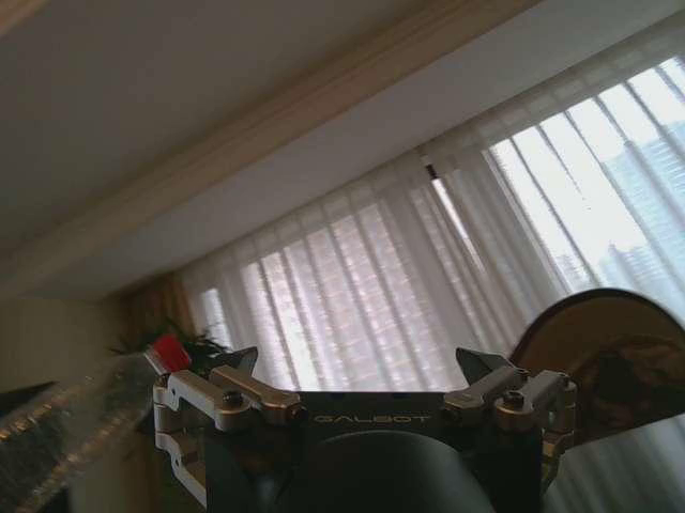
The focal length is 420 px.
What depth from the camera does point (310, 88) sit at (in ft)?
6.705

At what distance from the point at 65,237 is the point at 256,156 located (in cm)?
128.6

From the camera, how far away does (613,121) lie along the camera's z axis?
2.413 meters

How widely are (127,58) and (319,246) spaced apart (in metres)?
1.590

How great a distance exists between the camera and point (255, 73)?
1915 mm

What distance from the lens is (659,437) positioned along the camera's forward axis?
205.8cm

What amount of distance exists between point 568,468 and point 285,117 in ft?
7.554

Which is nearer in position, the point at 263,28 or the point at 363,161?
the point at 263,28

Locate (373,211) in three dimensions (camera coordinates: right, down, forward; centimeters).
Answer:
(23.5, -32.3, 279.4)

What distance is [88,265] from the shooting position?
2.477 meters

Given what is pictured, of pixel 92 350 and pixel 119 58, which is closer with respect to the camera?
pixel 119 58

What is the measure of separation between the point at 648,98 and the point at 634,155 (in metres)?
0.361

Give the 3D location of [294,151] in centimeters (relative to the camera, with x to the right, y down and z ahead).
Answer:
(-22.2, -56.2, 217.0)

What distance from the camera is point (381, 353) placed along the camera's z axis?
256.3 cm

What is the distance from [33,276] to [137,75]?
151.4 centimetres

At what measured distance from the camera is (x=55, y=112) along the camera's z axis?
1.728 meters

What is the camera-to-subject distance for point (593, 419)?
1.382 m

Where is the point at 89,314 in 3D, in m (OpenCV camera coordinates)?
(-1.716, 0.383, 2.867)

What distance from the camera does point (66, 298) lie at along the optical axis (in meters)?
2.769

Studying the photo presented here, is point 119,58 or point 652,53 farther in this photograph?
point 652,53

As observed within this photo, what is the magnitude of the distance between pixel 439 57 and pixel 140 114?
54.55 inches
